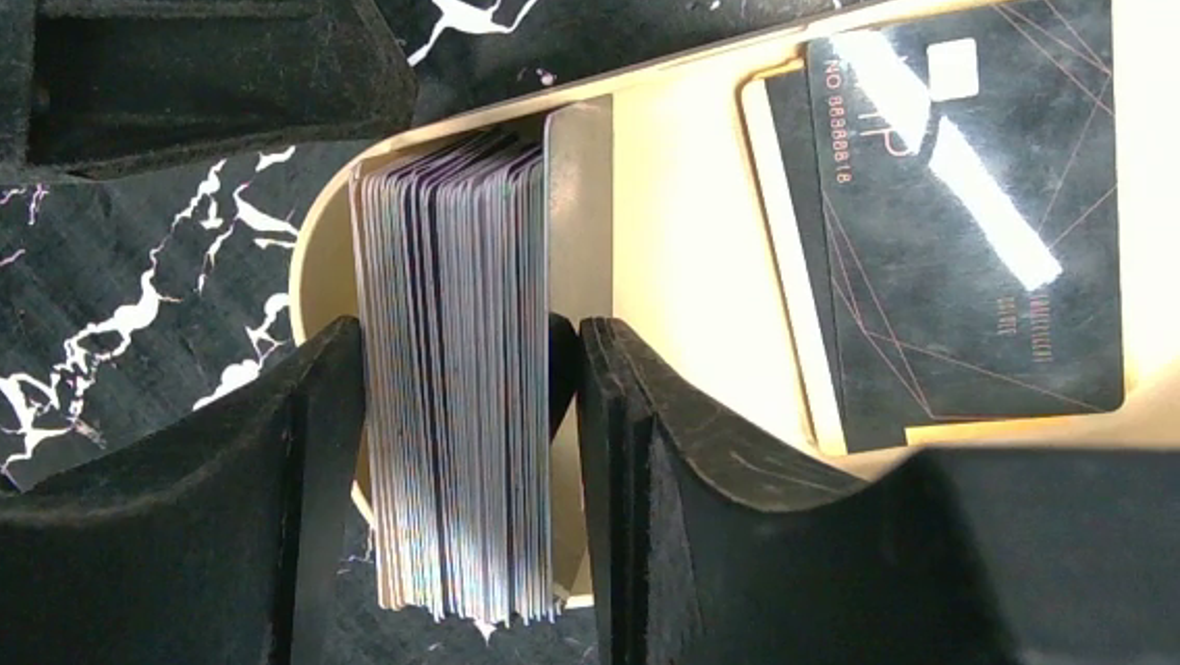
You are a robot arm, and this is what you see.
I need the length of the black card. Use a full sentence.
The actual length of the black card is close to 8.3 centimeters.

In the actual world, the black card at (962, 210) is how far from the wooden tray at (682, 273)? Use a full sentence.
A straight line from the black card to the wooden tray would be 5.7 centimeters long.

